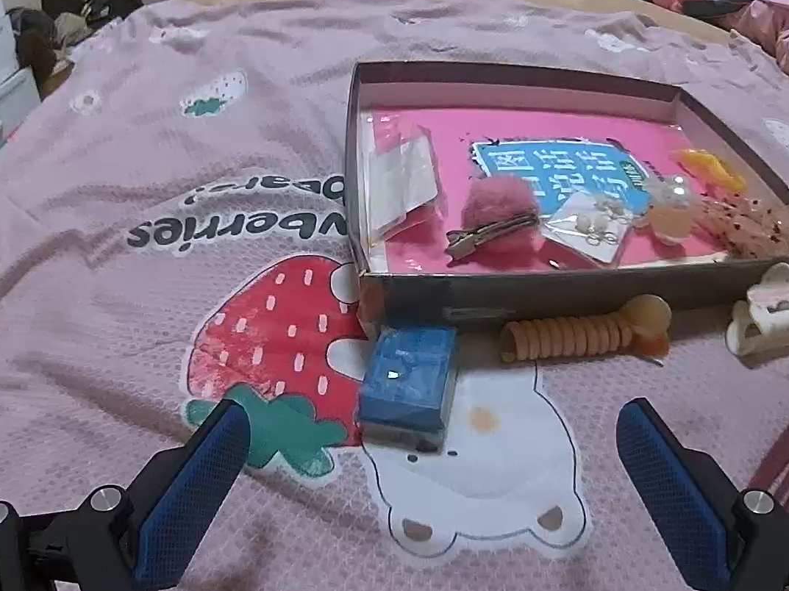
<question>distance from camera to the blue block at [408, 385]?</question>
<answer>15.3 centimetres</answer>
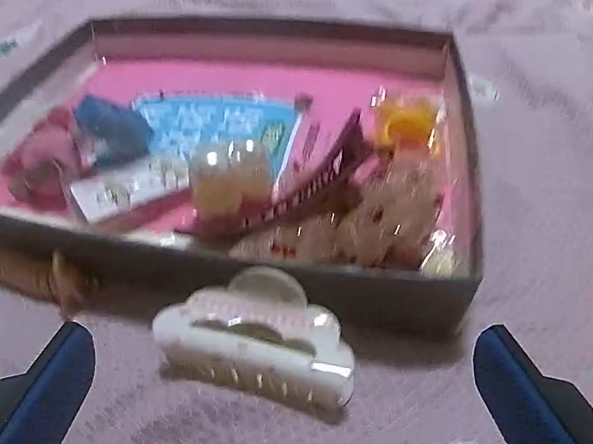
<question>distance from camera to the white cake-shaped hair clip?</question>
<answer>17.3 centimetres</answer>
